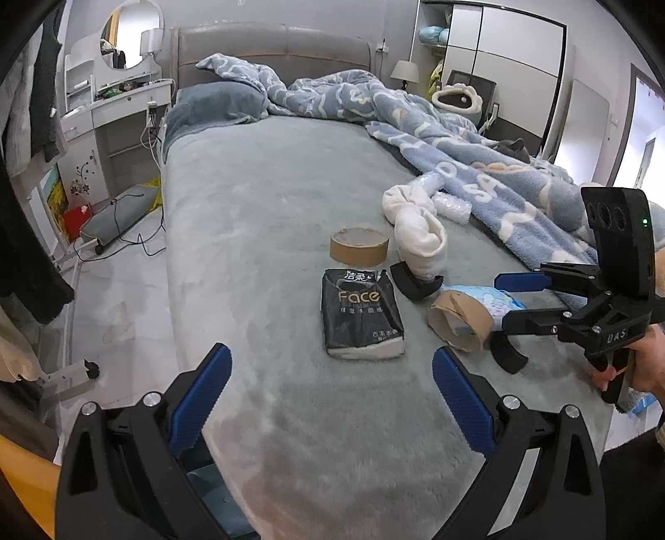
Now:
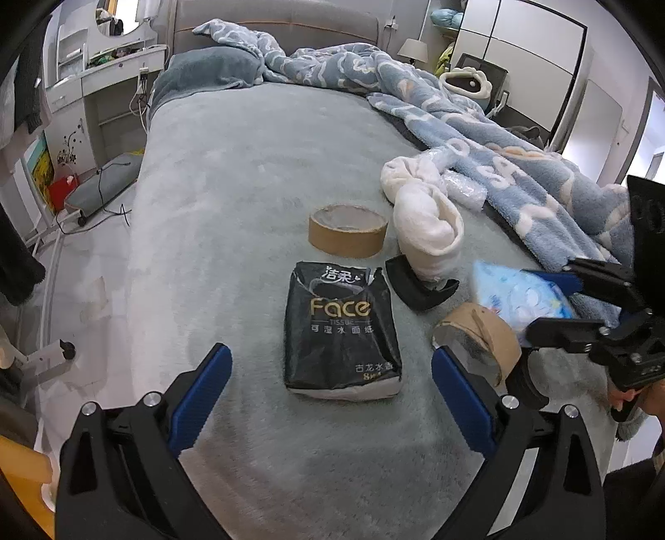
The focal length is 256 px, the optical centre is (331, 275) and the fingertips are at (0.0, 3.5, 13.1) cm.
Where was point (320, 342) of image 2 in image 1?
[347, 319]
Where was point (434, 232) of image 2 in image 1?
[424, 240]
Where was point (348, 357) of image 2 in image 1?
[366, 327]
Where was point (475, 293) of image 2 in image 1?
[458, 286]
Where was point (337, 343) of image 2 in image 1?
[358, 319]
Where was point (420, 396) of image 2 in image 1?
[420, 357]
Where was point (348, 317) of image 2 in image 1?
[364, 302]
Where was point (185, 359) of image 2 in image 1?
[247, 342]
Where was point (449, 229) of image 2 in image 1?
[435, 238]
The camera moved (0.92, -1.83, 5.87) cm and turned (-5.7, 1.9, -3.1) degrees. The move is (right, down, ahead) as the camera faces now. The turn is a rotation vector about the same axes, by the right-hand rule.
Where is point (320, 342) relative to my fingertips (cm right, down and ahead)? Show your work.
In image 1: (347, 319)
Lens distortion: small
Corrected for the turn = (347, 319) rotated by (5.7, -1.9, 3.1) degrees = (337, 294)
Parallax in y = 294 − 342 = -48 px
Pixels from centre = 294 − 275 = 19 px
Depth = (focal length × move down − pixels from centre × move ahead) / parallax = (256 × (-1.83) − 19 × 5.87) / (-48) = (-468.48 − 111.53) / (-48) = -580.01 / (-48) = 12.1 cm
Right of the camera = (x − centre x) × depth / focal length = (320 − 331) × 12.1 / 256 = -0.5 cm
Down from the camera = (y − centre y) × depth / focal length = (342 − 275) × 12.1 / 256 = 3.2 cm
Offset = (right, down, depth) − fingertips = (-0.5, 3.2, 12.1) − (0.0, 3.5, 13.1) = (-0.5, -0.3, -1.0) cm
Would closing now pinch that exact spot? yes
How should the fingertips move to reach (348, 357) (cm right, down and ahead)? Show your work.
In image 1: (366, 327)
Lens distortion: small
Corrected for the turn = (366, 327) rotated by (5.7, -1.9, 3.1) degrees = (355, 302)
Parallax in y = 302 − 357 = -55 px
Pixels from centre = 302 − 275 = 27 px
Depth = (focal length × move down − pixels from centre × move ahead) / parallax = (256 × (-1.83) − 27 × 5.87) / (-55) = (-468.48 − 158.49) / (-55) = -626.97 / (-55) = 11.4 cm
Right of the camera ≈ 0.8 cm
Down from the camera ≈ 3.8 cm
Offset = (right, down, depth) − fingertips = (0.8, 3.8, 11.4) − (0.0, 3.5, 13.1) = (0.8, 0.3, -1.7) cm
Would closing now pinch that exact spot? yes
